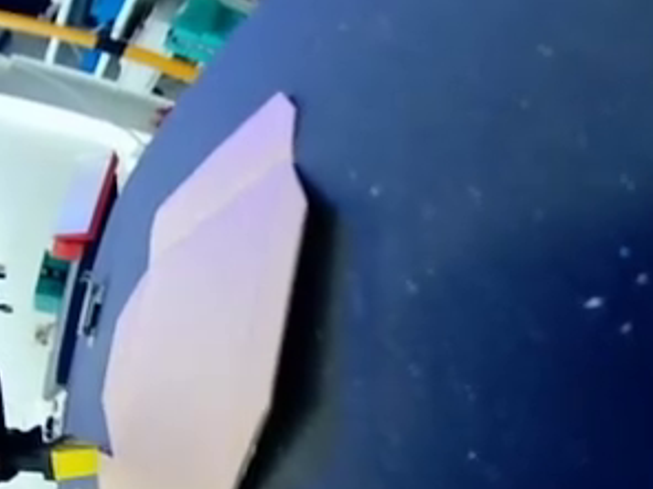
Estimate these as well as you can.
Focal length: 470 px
How far is the spot at pixel (618, 287) from where the picture was taken? No need to be exact.
about 66mm
The spot at pixel (409, 408) is how far from the camera? No need to be exact.
about 93mm
I'm trying to figure out if the spot at pixel (40, 64) or the spot at pixel (523, 302) is closer to the camera. Which?
the spot at pixel (523, 302)
